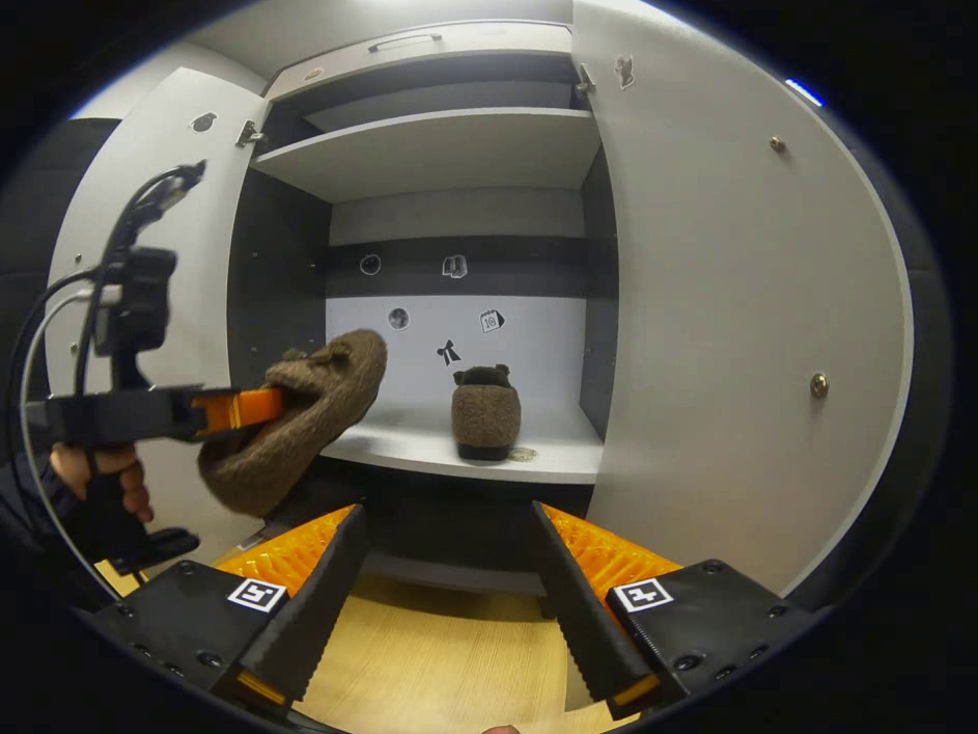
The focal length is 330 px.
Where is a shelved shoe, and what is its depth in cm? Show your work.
Pixel: (485, 413)
Opposite edges: (451, 413), (521, 413)
Size in the image = 521 - 451 = 70 px
Physical size ≈ 7.2 cm
Depth = focal length × physical size / size in the image = 330 × 7.2 / 70 = 33.9 cm
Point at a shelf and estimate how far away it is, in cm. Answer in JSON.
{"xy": [406, 450], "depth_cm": 36.2}
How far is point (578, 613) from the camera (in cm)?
6.8
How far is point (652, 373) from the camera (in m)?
0.205
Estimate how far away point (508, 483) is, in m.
0.599
